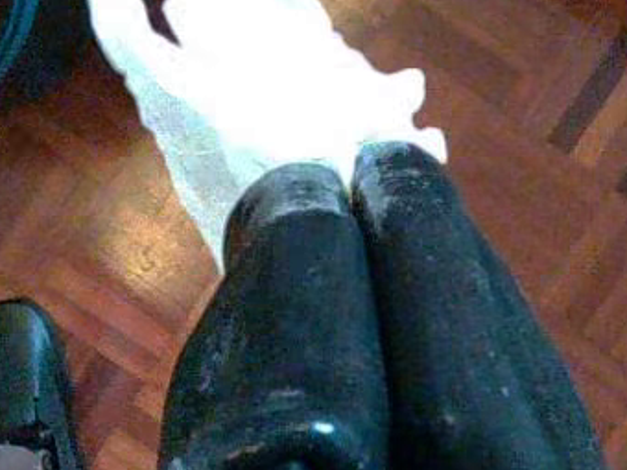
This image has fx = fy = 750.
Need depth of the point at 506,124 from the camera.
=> 26.3 inches.
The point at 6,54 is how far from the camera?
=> 18.9 inches.
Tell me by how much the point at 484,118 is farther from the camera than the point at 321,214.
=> 23.6 inches.
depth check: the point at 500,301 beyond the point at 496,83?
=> No.
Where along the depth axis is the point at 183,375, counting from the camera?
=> 2.4 inches.
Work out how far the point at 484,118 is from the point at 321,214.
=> 24.7 inches.
